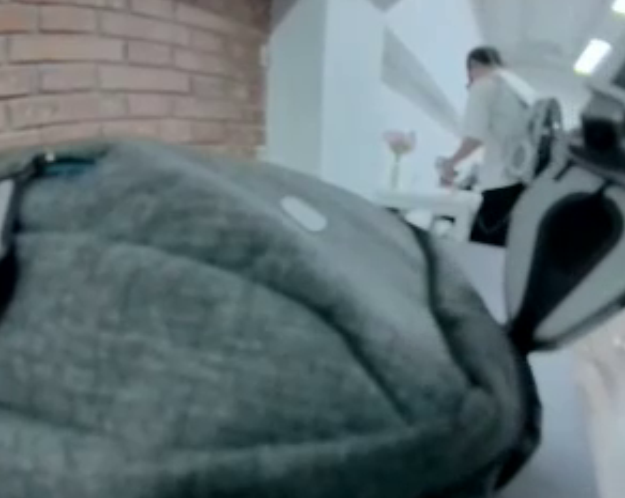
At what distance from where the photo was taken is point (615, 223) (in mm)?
123

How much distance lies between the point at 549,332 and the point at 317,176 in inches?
36.66

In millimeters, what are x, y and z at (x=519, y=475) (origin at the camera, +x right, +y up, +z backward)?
(107, -113, -116)

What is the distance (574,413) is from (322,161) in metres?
0.935

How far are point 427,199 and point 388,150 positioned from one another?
326 millimetres

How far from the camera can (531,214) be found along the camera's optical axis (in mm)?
163

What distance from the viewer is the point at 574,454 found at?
0.411ft

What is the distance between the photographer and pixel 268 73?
102.4 centimetres

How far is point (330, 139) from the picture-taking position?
102.5 centimetres

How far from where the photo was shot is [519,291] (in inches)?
5.81

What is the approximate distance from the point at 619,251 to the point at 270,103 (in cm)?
106.8

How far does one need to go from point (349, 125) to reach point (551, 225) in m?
1.029

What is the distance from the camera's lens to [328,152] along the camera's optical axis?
1027mm

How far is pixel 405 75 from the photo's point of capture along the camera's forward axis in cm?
196.1

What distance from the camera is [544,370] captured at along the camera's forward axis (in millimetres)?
212

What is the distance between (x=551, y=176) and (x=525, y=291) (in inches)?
3.00

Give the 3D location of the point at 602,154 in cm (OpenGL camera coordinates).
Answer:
(14.8, 6.2, -13.6)

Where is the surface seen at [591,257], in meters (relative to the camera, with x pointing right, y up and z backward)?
(0.137, 0.005, -0.128)
